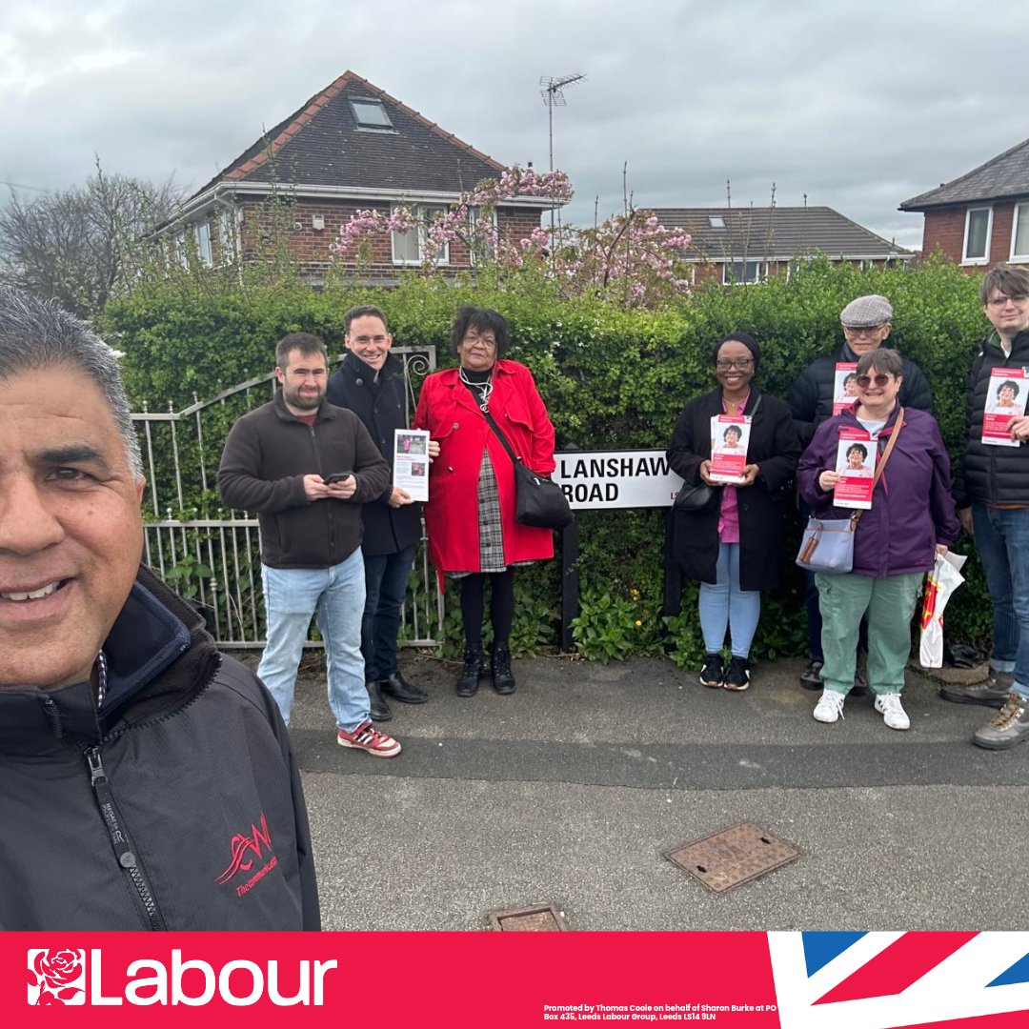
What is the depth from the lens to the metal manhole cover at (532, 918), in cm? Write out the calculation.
Edges: (489, 918), (563, 918)
Physical size across the line of sight ≈ 27.7 cm
Size in the image = 563 - 489 = 74 px
Focal length ≈ 850 px
Depth = focal length * physical size / size in the image = 850 * 27.7 / 74 = 318.2 cm
